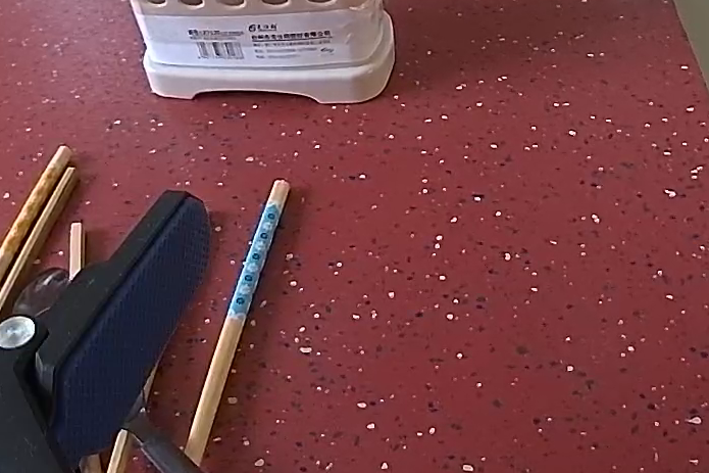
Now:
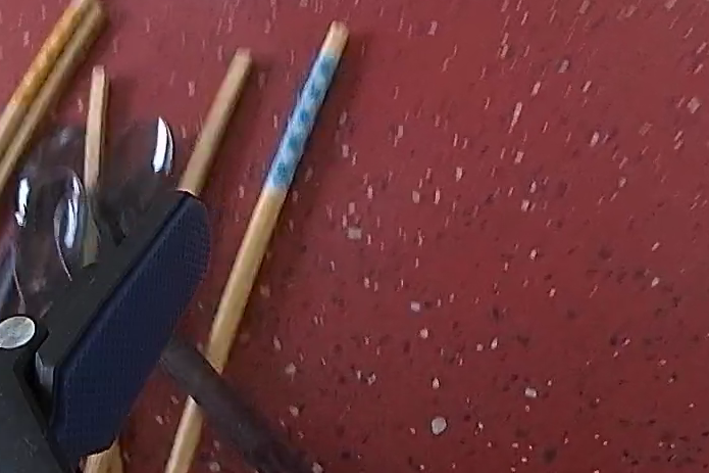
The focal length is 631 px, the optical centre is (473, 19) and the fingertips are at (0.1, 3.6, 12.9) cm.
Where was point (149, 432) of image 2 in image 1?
out of view
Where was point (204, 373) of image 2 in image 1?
[185, 466]
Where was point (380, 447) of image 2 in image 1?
out of view
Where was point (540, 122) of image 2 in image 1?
[459, 247]
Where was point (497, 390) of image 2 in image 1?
[438, 469]
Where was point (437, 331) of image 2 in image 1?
[382, 424]
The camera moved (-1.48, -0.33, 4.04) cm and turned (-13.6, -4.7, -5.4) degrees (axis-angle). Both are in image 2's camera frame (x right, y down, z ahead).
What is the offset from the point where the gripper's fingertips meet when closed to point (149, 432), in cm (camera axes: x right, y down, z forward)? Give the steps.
Match in image 1: out of view, so can't triangulate
Depth by eye ≈ 13.6 cm
Right of the camera ≈ -9.5 cm
Down from the camera ≈ 12.0 cm
Offset = (right, down, depth) - fingertips = (-9.5, 12.0, 13.6) - (0.1, 3.6, 12.9) = (-9.6, 8.4, 0.7) cm
Between the fingers? no
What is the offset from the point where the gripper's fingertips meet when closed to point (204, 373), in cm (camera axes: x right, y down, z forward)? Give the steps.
Match in image 1: (185, 466)
Lens distortion: too large to triangulate
Depth by eye ≈ 14.9 cm
Right of the camera ≈ -7.8 cm
Down from the camera ≈ 10.2 cm
Offset = (right, down, depth) - fingertips = (-7.8, 10.2, 14.9) - (0.1, 3.6, 12.9) = (-7.9, 6.6, 2.0) cm
Between the fingers? no
